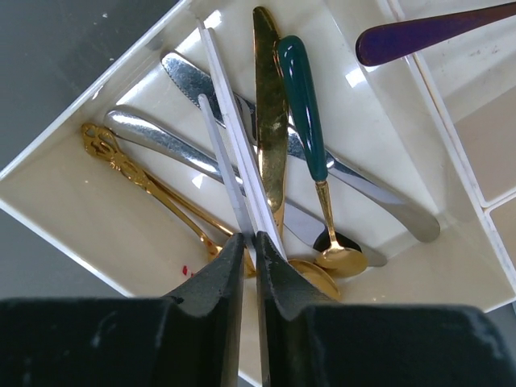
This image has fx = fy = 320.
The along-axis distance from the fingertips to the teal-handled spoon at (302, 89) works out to 7 centimetres.
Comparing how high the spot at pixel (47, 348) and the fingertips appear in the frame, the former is lower.
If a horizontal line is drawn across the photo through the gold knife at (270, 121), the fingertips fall below it.
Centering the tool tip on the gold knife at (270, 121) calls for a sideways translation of 1 centimetre right.
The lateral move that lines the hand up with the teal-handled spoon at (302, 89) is 3 centimetres right.
